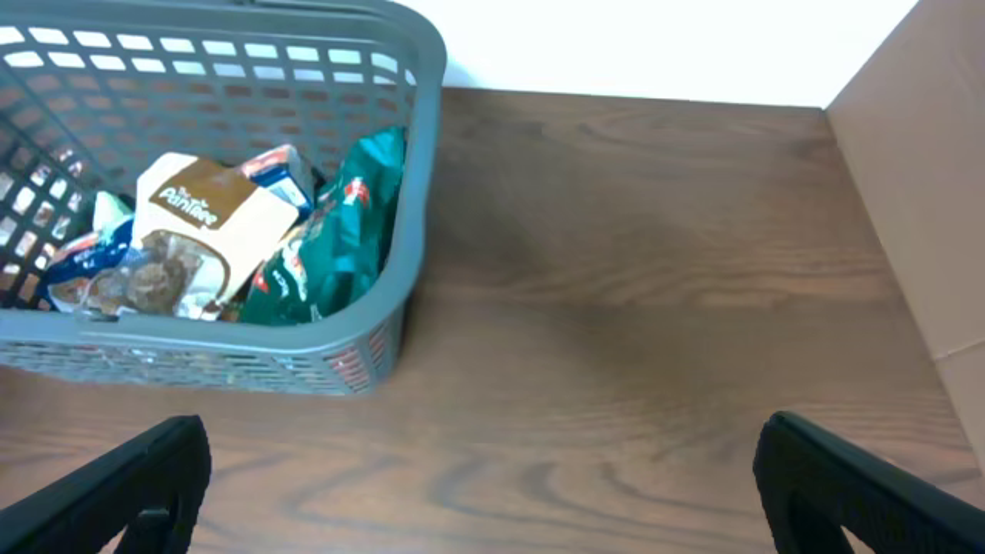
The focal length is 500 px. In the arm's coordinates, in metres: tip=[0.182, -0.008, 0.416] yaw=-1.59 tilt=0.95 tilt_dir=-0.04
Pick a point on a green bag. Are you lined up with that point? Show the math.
Green bag: pixel (319, 271)
Spot straight below the gripper: (471, 539)
Gap right in the image ≈ -0.123 m
Gap up in the image ≈ 0.177 m
Image right, in the arm's axes = (cos(yaw), sin(yaw)) = (cos(-1.59), sin(-1.59)) = (-0.019, -1.000)
Image up, in the arm's axes = (-sin(yaw), cos(yaw)) = (1.000, -0.019)
Move = gap right * image right + gap up * image up = -0.123 * (-0.019, -1.000) + 0.177 * (1.000, -0.019) = (0.179, 0.120) m
Target = tip + move = (0.182, -0.008) + (0.179, 0.120) = (0.361, 0.112) m
Length of the move = sqrt(0.179^2 + 0.120^2) = 0.216 m
Lined up (within 0.02 m)? 0.216 >= 0.02, so no
